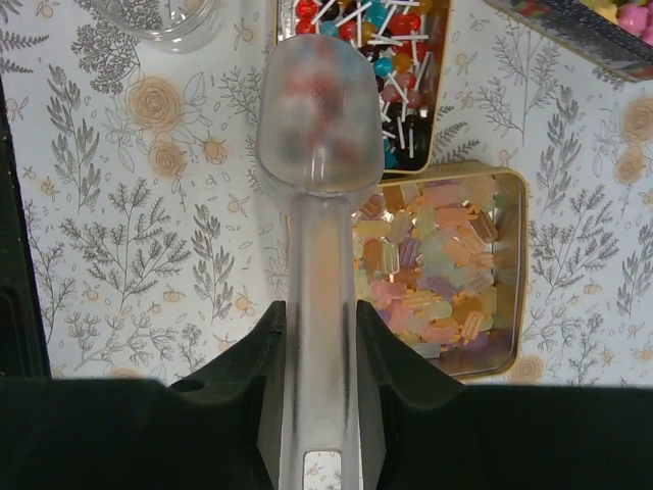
(1) Which is nearer in depth, point (76,422) or point (79,325)?
Solution: Point (76,422)
(2) What's the length of the vector from point (76,422) to point (571,107) in millimetres?
Solution: 407 mm
(3) Distance of point (423,109) from the lens in millimetres?
Solution: 305 mm
